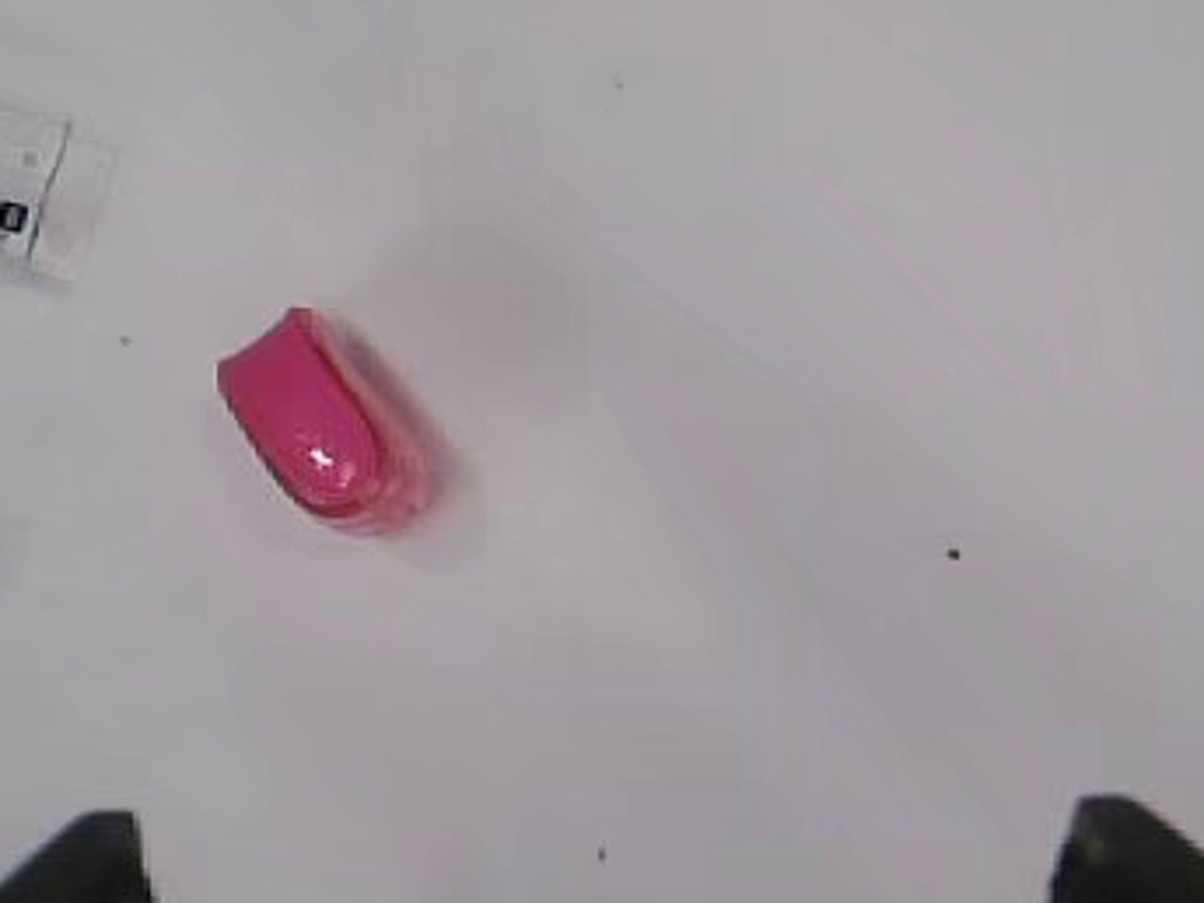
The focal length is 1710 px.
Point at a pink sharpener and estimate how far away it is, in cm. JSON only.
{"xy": [323, 418], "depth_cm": 27.2}
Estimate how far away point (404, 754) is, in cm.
30.5
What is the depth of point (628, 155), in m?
0.30
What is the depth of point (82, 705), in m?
0.31
